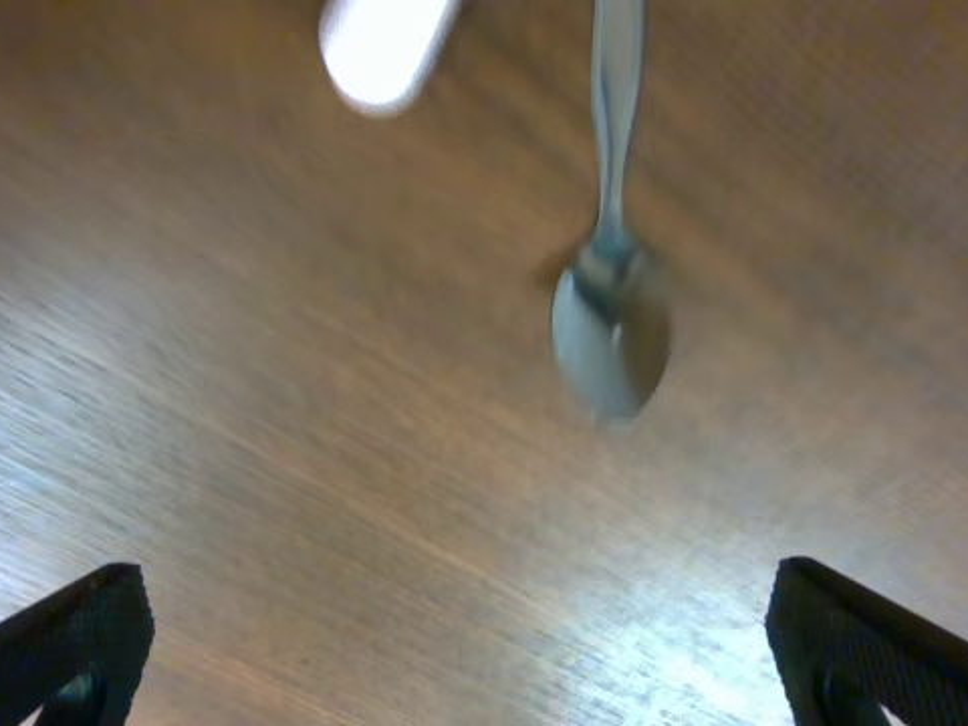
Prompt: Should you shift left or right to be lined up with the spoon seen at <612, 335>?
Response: Right, that's it.

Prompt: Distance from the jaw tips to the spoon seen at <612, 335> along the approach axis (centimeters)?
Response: Approximately 7.6 cm.

